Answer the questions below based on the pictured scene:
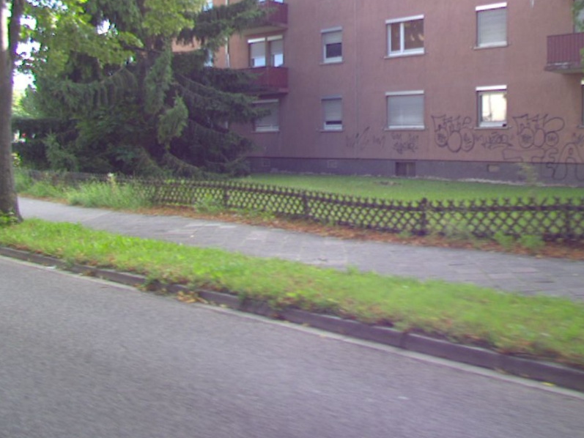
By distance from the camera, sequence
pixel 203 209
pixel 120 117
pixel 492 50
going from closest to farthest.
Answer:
1. pixel 203 209
2. pixel 492 50
3. pixel 120 117

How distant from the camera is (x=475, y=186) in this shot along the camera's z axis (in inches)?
988

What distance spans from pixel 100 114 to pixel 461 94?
12.4 m

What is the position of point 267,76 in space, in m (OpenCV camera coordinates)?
(-1.03, -5.94, 31.17)

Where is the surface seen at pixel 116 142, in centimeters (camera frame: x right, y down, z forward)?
(-630, -274, 2723)

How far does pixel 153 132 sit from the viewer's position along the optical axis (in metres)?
26.3

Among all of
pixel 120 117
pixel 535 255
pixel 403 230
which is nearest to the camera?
pixel 535 255

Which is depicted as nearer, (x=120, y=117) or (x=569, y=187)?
(x=569, y=187)

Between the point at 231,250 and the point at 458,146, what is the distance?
16.1 meters

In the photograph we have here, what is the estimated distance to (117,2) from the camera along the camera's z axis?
27575 mm

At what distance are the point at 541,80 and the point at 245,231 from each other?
1393 cm

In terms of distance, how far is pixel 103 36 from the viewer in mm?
13459

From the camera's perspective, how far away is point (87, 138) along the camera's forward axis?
26.0 metres

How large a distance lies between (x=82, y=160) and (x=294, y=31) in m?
10.8

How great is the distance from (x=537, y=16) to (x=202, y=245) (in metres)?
15.9

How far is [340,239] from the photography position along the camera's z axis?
1170 centimetres

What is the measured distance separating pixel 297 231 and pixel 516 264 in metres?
4.68

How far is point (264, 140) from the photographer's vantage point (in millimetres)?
33290

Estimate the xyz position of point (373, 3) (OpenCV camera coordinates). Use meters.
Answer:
(3.19, -8.25, 27.95)

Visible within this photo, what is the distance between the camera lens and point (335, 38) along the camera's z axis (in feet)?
97.5

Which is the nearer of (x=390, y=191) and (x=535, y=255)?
(x=535, y=255)

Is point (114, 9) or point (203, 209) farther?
point (114, 9)

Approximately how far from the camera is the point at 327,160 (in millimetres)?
30407
